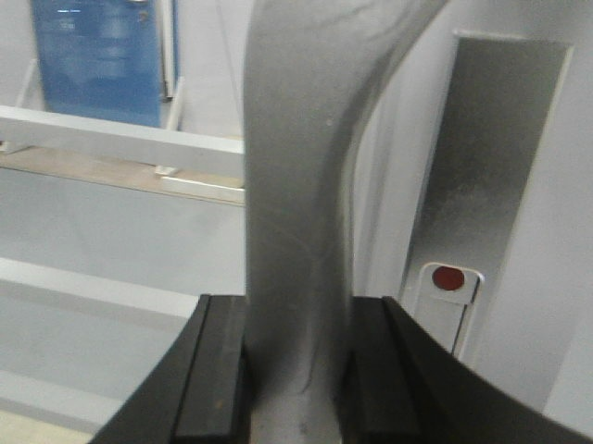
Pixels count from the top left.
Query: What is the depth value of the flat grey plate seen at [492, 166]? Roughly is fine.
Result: Approximately 19cm.
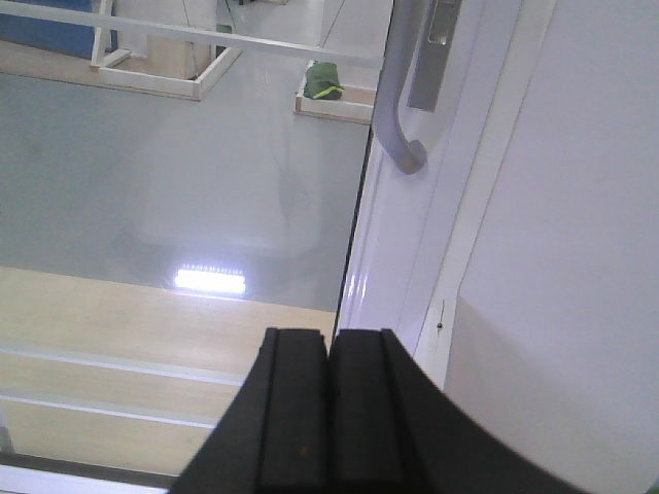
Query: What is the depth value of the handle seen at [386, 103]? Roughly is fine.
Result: Approximately 44cm.
